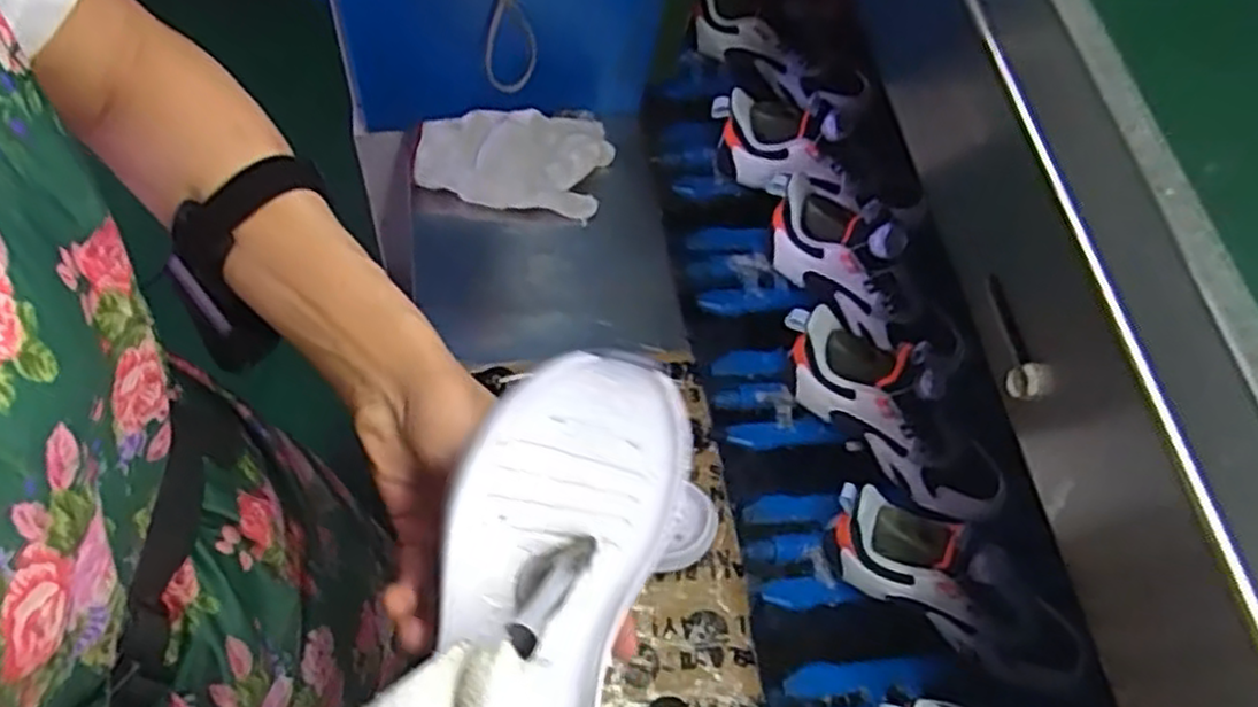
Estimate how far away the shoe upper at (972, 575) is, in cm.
63.3
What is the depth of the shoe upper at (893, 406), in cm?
69.1
